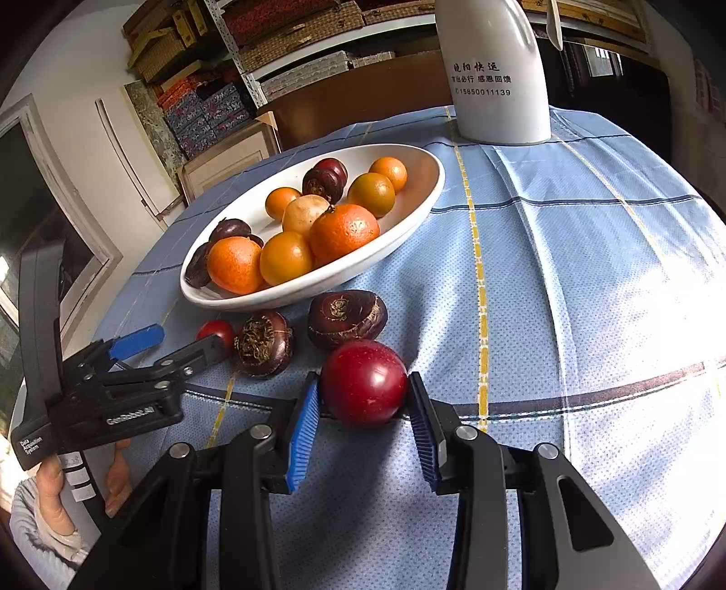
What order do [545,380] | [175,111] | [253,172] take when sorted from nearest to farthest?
[545,380], [253,172], [175,111]

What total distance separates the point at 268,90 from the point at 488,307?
133.9 centimetres

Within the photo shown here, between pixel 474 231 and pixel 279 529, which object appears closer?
pixel 279 529

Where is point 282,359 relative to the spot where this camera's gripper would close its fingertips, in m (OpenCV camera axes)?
(-0.048, -0.008, 0.022)

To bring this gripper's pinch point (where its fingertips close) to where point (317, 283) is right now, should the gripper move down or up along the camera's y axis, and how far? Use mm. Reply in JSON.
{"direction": "up", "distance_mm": 50}

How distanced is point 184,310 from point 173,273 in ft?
0.408

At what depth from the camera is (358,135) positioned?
45.7cm

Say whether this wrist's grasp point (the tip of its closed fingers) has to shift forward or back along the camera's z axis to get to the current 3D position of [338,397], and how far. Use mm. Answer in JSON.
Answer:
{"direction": "back", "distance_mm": 20}

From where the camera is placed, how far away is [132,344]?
181 mm

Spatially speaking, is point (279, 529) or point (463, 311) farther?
point (463, 311)

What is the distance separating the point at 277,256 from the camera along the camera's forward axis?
0.171 metres

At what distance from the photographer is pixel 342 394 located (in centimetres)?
10.8

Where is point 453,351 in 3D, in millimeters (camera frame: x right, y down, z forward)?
(44, 22, 135)

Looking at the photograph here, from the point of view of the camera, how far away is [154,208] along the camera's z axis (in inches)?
42.81

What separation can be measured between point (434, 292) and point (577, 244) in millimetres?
113

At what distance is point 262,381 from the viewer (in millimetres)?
161

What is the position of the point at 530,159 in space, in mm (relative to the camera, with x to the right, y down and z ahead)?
(186, -169, 241)

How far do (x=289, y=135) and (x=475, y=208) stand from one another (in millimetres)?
1148

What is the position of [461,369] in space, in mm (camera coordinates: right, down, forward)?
(47, 29, 128)

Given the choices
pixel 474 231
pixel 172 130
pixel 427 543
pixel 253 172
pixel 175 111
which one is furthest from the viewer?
pixel 172 130

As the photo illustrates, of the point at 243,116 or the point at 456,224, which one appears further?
the point at 243,116

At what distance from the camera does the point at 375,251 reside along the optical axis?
15.1 centimetres

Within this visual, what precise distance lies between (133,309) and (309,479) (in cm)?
39.7

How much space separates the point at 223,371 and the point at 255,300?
6.7 cm

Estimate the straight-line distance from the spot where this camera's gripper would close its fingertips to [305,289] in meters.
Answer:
0.063

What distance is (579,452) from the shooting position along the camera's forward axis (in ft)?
0.266

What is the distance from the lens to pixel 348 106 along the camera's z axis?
0.916 metres
